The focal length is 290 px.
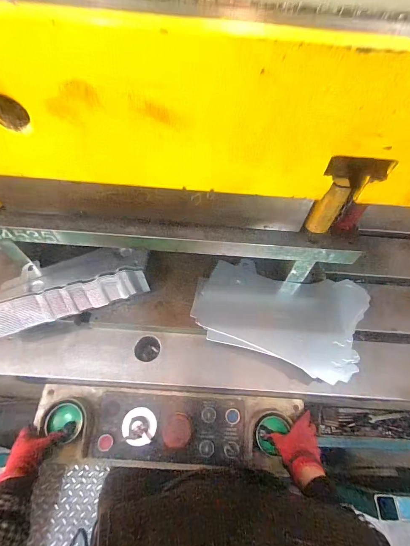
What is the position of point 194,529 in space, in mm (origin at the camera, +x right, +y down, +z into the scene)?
(-15, 399, 467)

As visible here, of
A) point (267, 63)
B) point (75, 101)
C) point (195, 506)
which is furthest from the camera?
point (195, 506)

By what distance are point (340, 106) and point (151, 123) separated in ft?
0.336

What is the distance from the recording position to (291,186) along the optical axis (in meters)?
0.197

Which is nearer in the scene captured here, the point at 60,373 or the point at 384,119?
the point at 384,119

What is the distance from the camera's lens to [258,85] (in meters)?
0.141

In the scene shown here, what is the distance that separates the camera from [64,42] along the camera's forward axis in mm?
132

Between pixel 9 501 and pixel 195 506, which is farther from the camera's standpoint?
pixel 195 506

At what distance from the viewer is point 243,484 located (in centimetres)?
48.9

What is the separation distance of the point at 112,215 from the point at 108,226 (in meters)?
0.025

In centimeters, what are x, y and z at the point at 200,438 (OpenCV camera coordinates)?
(-0.7, 33.3, 59.9)

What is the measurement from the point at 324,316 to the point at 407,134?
479mm

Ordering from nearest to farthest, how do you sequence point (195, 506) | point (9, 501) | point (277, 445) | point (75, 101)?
point (75, 101)
point (9, 501)
point (195, 506)
point (277, 445)

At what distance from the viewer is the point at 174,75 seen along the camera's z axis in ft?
0.461

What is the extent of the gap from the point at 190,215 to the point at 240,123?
0.350 meters

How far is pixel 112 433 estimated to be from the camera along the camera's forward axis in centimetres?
61.3

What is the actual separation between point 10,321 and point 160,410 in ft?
1.110

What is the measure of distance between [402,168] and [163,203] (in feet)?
1.235

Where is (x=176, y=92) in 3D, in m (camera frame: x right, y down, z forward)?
(-0.015, -0.093, 0.148)

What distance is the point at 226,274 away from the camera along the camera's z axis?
2.093 ft

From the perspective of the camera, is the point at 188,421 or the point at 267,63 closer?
the point at 267,63

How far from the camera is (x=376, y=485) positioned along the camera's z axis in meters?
1.162

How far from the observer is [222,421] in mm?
612
